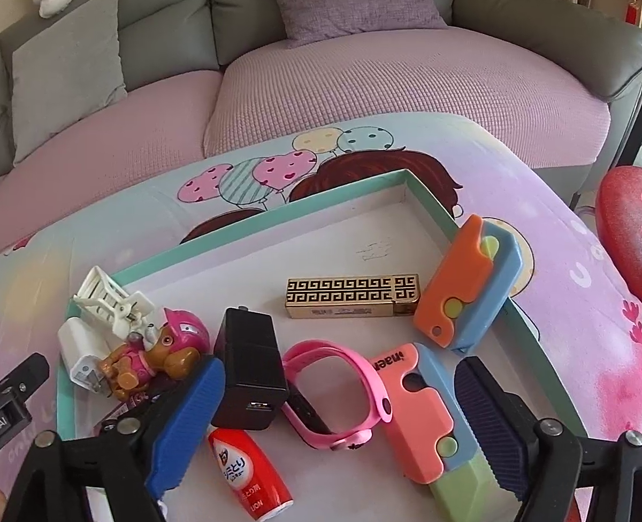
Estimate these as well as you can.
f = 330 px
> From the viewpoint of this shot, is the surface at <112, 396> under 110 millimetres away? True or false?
false
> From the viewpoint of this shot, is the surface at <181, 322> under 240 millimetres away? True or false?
true
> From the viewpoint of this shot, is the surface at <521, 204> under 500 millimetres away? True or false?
true
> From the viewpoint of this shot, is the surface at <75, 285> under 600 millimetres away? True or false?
true
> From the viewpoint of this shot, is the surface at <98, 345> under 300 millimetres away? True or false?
true
